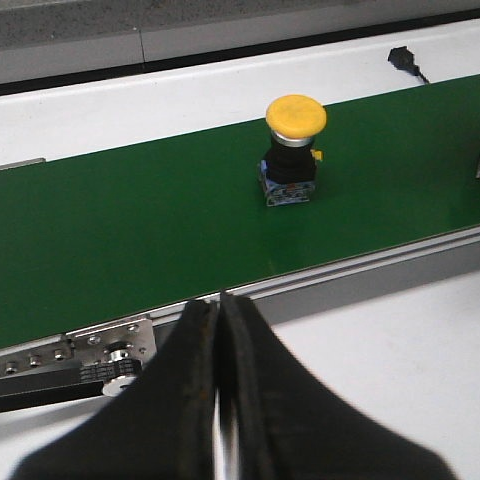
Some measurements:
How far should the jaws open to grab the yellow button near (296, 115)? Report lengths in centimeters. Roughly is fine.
4 cm
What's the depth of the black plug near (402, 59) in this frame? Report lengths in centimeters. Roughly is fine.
57 cm
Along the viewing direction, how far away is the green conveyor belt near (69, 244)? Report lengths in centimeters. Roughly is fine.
34 cm
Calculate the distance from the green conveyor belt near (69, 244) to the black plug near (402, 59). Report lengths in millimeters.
434 mm
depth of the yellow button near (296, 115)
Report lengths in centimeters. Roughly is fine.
30 cm
